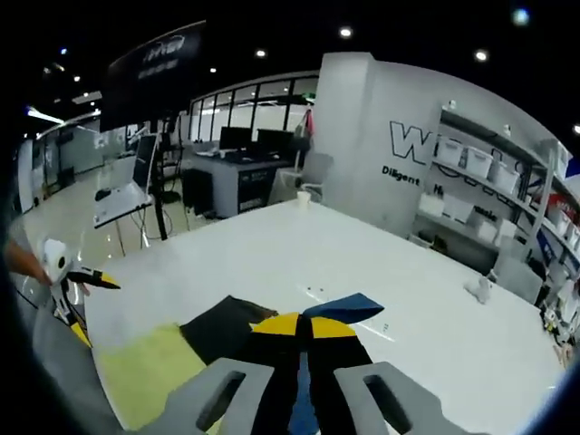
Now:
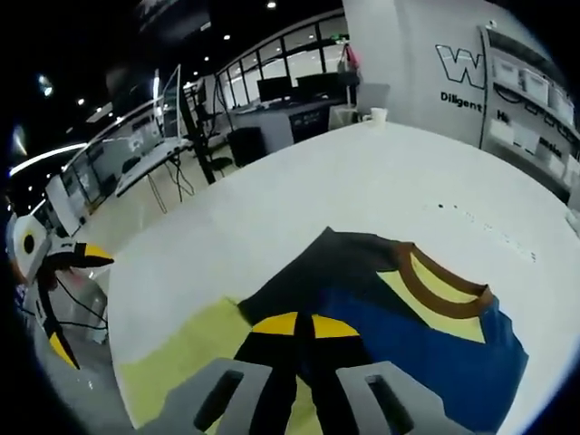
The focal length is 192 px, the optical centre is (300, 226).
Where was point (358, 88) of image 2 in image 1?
[307, 154]
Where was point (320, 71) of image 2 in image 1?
[280, 127]
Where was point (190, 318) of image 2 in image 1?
[152, 331]
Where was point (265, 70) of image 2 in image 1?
[234, 112]
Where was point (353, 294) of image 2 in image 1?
[235, 331]
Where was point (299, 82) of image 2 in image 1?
[259, 135]
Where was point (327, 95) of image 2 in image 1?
[278, 155]
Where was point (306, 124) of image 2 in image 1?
[253, 181]
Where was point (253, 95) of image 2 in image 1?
[216, 135]
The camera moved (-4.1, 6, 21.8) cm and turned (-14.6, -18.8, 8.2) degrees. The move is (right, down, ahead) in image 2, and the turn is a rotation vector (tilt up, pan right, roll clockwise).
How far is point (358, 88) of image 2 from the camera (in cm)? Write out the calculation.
Match in image 1: (307, 154)
Lens distortion: too large to triangulate
Estimated depth ≈ 181.8 cm
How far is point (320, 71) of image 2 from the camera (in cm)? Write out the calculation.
Match in image 1: (280, 127)
Lens distortion: too large to triangulate
Estimated depth ≈ 267.2 cm
